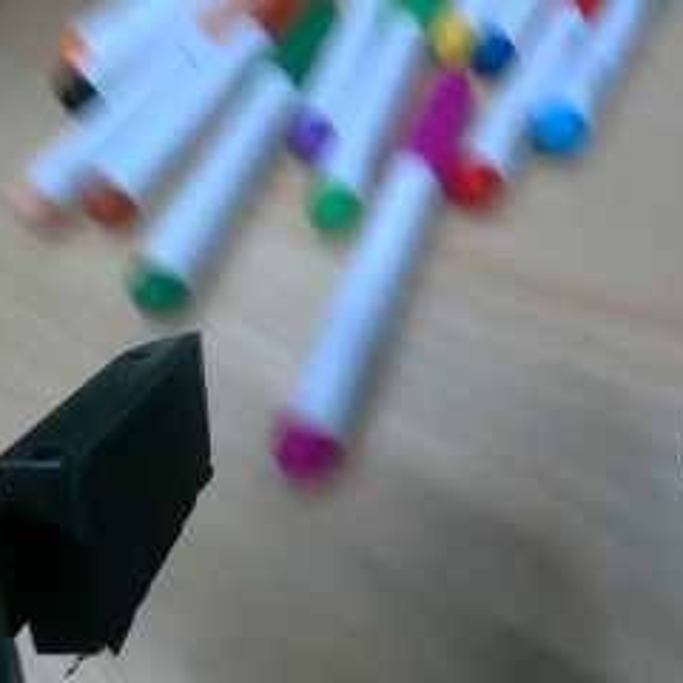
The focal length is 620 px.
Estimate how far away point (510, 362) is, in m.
0.145
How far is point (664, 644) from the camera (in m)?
0.113
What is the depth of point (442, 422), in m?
0.138
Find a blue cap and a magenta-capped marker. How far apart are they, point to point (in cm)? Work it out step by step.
Blue cap: pixel (559, 126), depth ≈ 17.9 cm
Magenta-capped marker: pixel (442, 118), depth ≈ 18.4 cm
Difference in the image plane ≈ 3.4 cm
Depth difference = 18.4 - 17.9 = 0.5 cm
Straight-line distance = sqrt(difference in the image plane^2 + depth difference^2) = sqrt(3.4^2 + 0.5^2) = 3.4 cm
